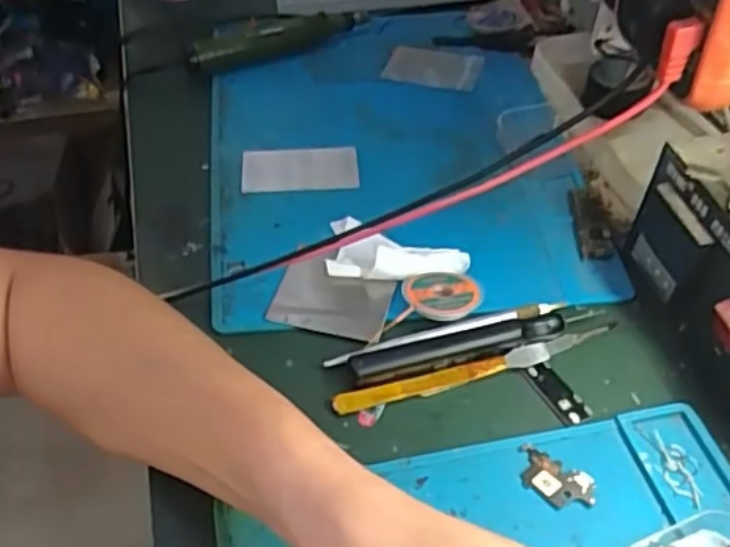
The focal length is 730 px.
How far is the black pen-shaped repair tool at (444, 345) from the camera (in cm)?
40.0
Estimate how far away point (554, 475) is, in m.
0.36
